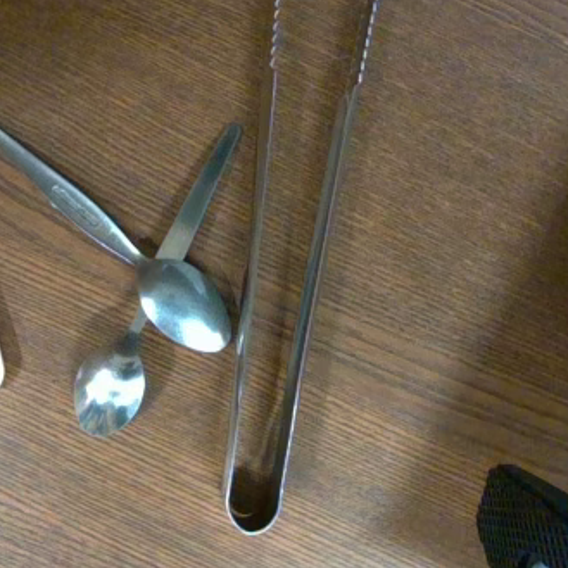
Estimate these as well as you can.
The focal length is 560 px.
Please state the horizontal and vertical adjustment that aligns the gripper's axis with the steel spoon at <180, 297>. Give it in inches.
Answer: Left by 0.6 inches, then down by 0.9 inches.
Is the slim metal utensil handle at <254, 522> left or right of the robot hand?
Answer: Right.
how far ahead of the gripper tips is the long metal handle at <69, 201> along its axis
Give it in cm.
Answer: 15.3 centimeters.
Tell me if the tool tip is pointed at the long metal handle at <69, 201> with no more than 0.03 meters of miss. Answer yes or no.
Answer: No.
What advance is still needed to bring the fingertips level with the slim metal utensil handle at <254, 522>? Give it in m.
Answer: 0.095 meters.
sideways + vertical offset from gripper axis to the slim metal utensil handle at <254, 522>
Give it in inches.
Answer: Right by 0.6 inches, then down by 4.3 inches.
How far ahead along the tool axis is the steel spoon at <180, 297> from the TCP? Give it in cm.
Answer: 12.7 centimeters.
